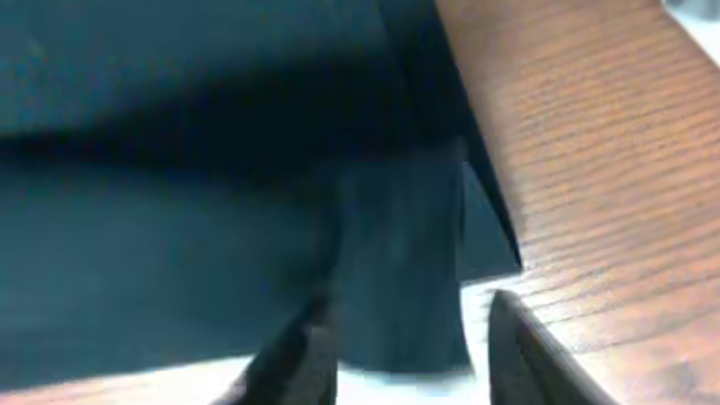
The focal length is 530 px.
How far left or right, up or down, and forward or back must the fingertips move to reach the black fabric seen at <172, 49> in cm? Roughly is fine. 9 centimeters to the left, 2 centimeters up, 12 centimeters forward
